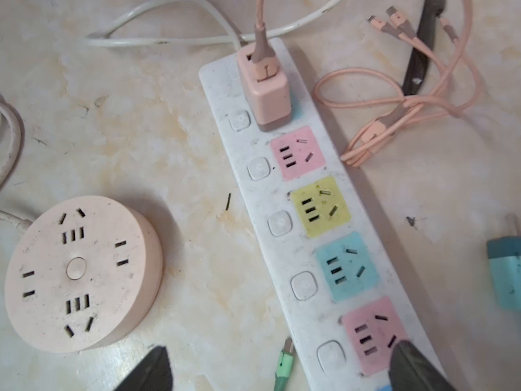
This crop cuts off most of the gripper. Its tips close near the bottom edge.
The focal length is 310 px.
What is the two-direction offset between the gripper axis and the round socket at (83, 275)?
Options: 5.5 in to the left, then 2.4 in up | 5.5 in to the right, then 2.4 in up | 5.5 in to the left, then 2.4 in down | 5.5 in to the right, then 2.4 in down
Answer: 5.5 in to the left, then 2.4 in down
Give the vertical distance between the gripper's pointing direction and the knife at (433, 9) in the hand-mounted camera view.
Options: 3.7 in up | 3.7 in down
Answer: 3.7 in up
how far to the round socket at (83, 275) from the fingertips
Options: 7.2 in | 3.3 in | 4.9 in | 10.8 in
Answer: 7.2 in
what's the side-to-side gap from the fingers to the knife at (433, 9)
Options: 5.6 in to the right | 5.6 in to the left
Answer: 5.6 in to the right
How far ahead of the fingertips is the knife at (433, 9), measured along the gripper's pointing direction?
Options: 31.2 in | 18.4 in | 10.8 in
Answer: 10.8 in
